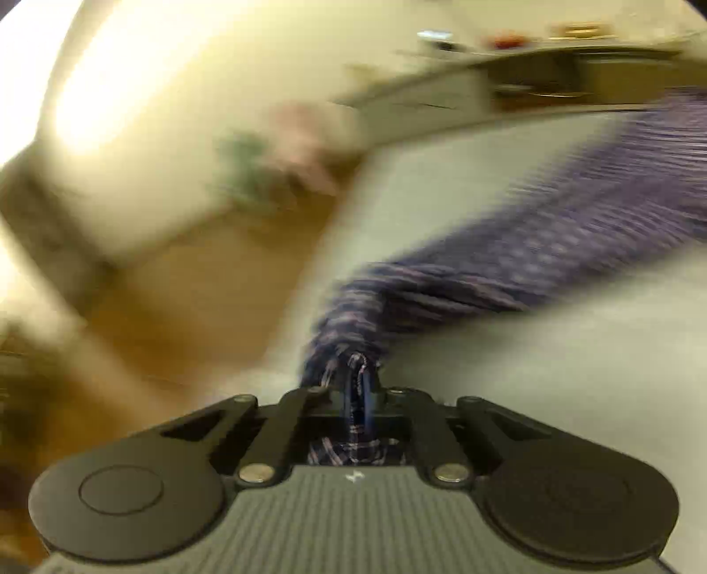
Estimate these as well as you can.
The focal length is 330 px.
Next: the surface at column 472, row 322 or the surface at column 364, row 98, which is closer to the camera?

the surface at column 472, row 322

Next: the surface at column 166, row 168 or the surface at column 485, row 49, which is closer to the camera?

the surface at column 485, row 49

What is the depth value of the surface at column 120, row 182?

~236 centimetres

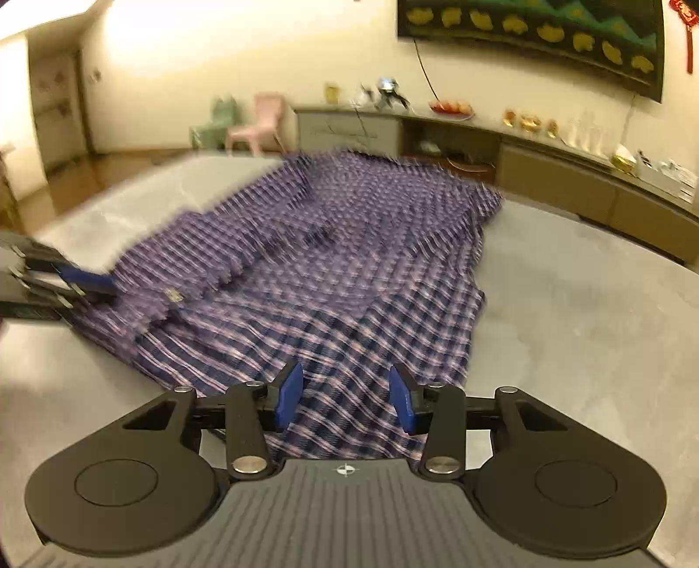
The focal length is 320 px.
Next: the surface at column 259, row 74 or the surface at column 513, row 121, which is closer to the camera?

the surface at column 513, row 121

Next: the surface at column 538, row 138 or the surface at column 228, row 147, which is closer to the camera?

the surface at column 538, row 138

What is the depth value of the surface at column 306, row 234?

~35 centimetres

